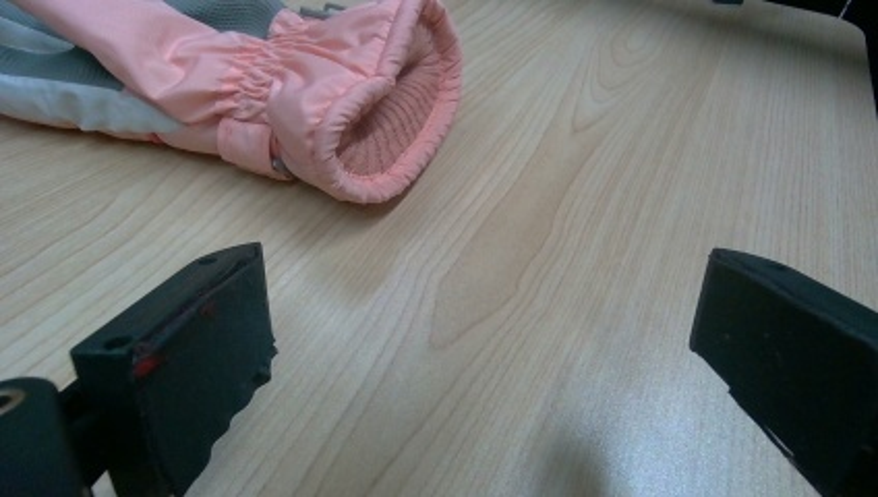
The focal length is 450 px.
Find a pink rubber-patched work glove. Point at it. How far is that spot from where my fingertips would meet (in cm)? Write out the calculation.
Where the fingertips would meet: pixel (477, 278), depth ~ 11.4 cm
Pink rubber-patched work glove: pixel (317, 102), depth ~ 13.5 cm
Ahead = object depth - fingertip depth = 13.5 - 11.4 = 2.1 cm
Right of the fingertips ~ -4.6 cm
Down from the fingertips ~ -5.2 cm
Distance = sqrt(ahead**2 + right**2 + down**2) = sqrt(2.1**2 + (-4.6)**2 + (-5.2)**2) = 7.3 cm
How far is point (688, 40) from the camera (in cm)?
28.0
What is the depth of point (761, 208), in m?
0.179
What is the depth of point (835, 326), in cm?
6.2
